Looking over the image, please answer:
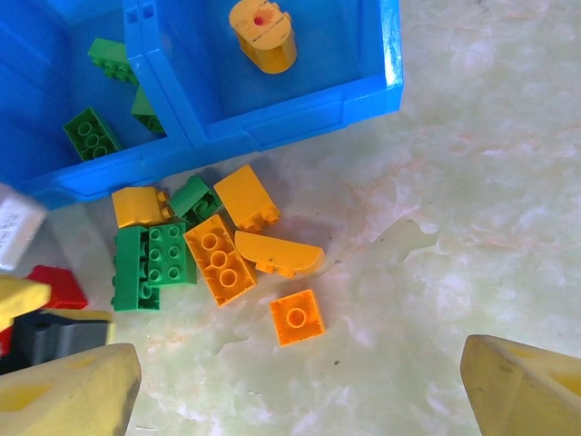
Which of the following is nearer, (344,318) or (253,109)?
(344,318)

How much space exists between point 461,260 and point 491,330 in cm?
5.0

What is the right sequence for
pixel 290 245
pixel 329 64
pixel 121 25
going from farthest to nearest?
pixel 121 25 > pixel 329 64 > pixel 290 245

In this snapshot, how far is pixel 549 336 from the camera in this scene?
23.1cm

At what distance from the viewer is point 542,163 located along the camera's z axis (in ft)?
0.854

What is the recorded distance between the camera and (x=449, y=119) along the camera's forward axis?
0.282 meters

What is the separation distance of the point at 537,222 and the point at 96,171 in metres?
0.325

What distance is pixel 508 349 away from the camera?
80 mm

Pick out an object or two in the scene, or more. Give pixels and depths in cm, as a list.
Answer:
- orange square brick (297, 318): 24.6 cm
- blue tray (300, 104): 24.6 cm

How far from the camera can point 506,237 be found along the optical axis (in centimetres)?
25.1

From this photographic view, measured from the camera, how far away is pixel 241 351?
264 mm

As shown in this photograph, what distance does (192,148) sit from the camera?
253 millimetres

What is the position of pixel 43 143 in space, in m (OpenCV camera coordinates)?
(-0.224, -0.068, 0.313)

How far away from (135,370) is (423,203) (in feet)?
0.758

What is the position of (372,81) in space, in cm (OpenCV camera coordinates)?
(5.4, -9.3, 23.9)

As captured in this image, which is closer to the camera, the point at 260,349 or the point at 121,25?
the point at 260,349

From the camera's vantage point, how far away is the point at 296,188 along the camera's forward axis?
0.290 metres

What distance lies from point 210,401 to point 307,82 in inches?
10.63
